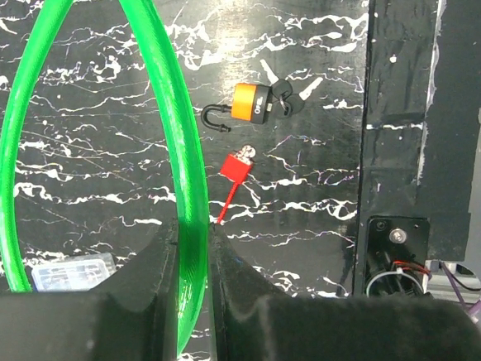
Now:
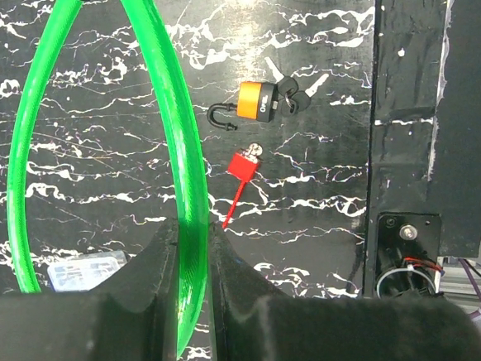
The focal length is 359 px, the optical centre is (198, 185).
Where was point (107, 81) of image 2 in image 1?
[99, 80]
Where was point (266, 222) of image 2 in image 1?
[258, 224]
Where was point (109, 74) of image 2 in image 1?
[102, 72]
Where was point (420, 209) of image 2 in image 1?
[409, 213]
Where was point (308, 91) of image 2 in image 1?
[302, 94]
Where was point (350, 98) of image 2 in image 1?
[342, 102]
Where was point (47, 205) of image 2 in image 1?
[33, 206]
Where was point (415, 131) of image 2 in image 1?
[405, 136]
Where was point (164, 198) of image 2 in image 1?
[155, 199]
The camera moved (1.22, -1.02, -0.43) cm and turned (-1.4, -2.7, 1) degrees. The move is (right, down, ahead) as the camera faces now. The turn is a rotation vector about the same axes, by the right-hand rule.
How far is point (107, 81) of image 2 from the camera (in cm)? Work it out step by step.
In image 1: (99, 80)
Lens distortion: small
With the camera's turn undone = (99, 80) rotated by (1.4, 2.7, -1) degrees = (114, 73)
Shift in y = 73 - 81 = -8 px, too small to triangulate
Estimated depth: about 50.4 cm
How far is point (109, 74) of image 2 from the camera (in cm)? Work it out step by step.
In image 1: (102, 72)
Lens distortion: small
With the camera's turn undone = (102, 72) rotated by (1.4, 2.7, -1) degrees = (117, 65)
Shift in y = 65 - 74 = -9 px, too small to triangulate
Estimated depth: about 50.0 cm
